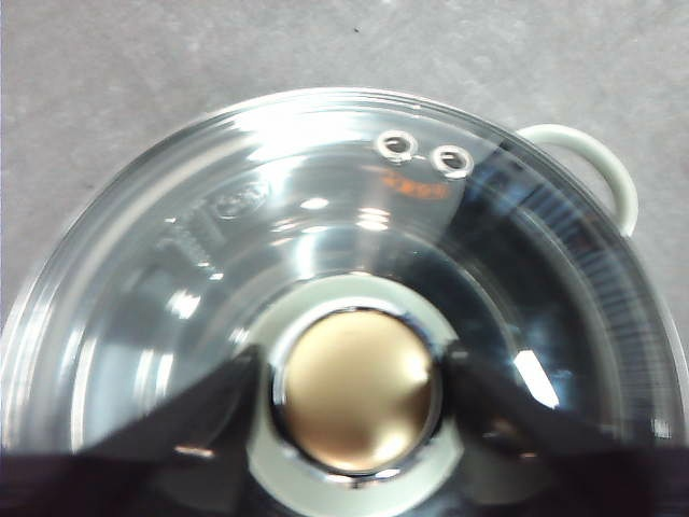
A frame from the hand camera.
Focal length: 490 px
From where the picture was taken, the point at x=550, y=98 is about 37 centimeters away.
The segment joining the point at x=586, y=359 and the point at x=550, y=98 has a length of 24 centimeters.
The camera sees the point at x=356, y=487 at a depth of 12 centimeters.
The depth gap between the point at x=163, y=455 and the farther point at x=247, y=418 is 4 centimeters.
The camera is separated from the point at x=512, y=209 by 20 centimeters.
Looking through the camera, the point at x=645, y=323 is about 19 centimeters away.
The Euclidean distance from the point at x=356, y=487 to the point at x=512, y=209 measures 13 centimeters.
